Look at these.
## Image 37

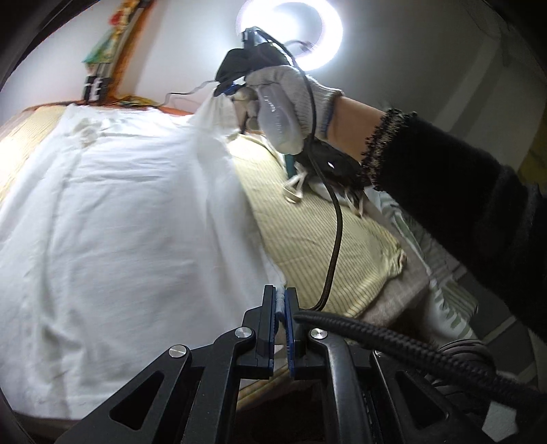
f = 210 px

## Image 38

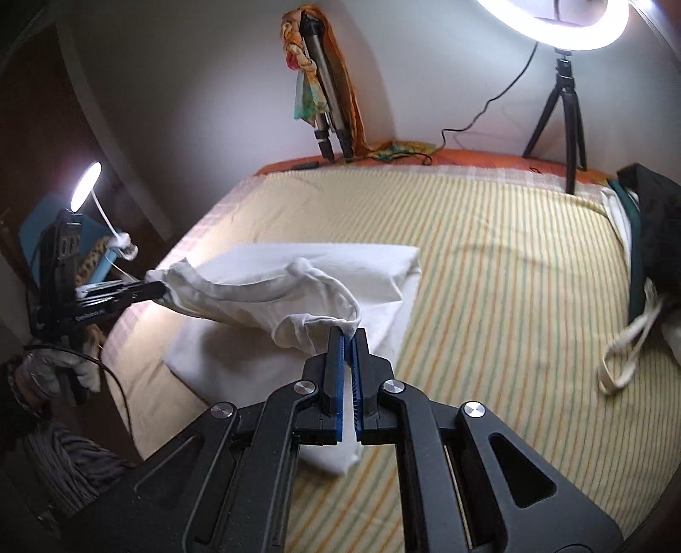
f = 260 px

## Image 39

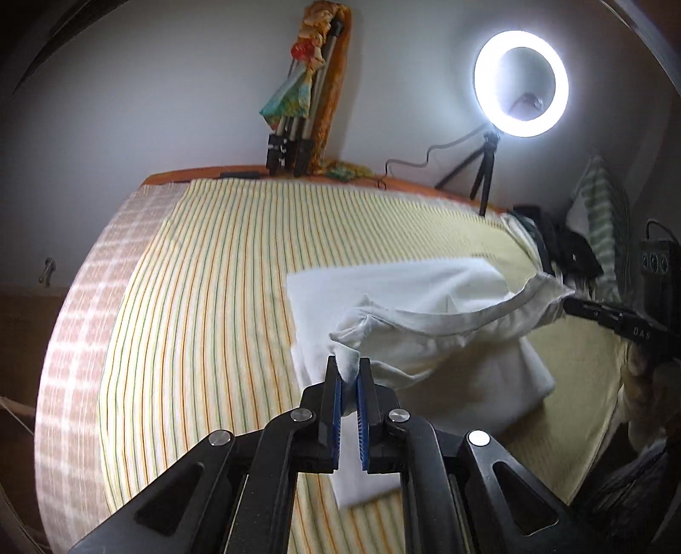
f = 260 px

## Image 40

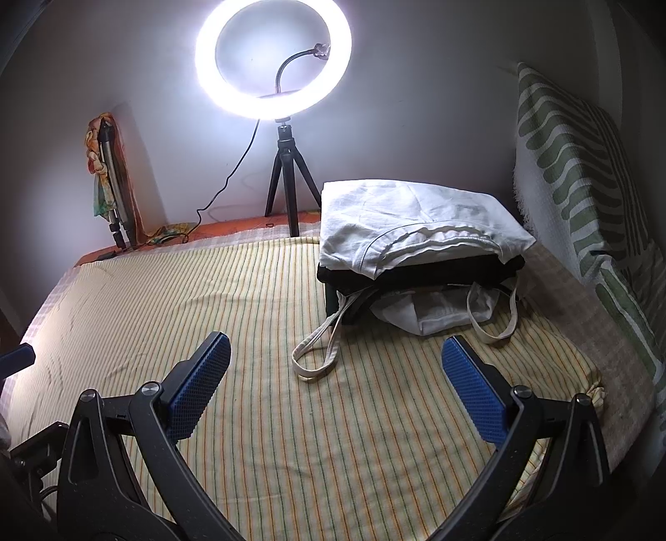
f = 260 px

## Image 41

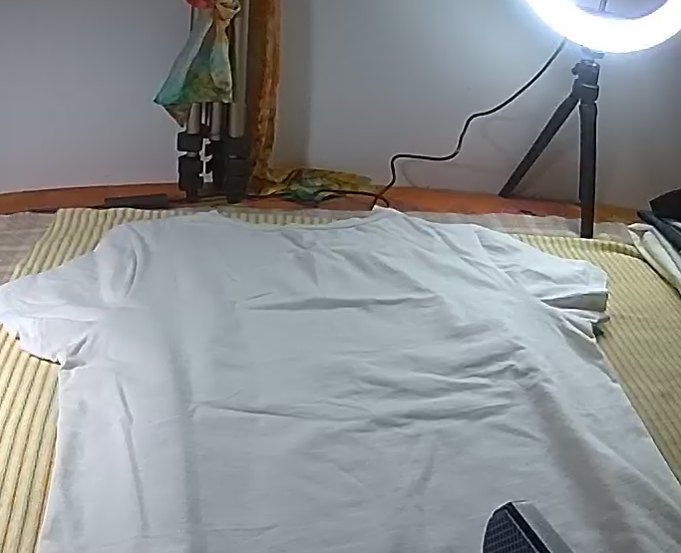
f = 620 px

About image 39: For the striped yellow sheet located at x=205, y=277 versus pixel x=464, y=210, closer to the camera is the striped yellow sheet located at x=205, y=277.
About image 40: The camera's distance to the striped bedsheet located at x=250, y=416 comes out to 8.0 inches.
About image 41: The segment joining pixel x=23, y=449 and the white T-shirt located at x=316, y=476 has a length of 7.2 inches.
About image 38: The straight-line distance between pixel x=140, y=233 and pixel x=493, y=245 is 72.4 inches.
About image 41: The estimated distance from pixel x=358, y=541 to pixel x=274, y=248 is 12.4 inches.
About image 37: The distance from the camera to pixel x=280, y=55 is 7.6 inches.
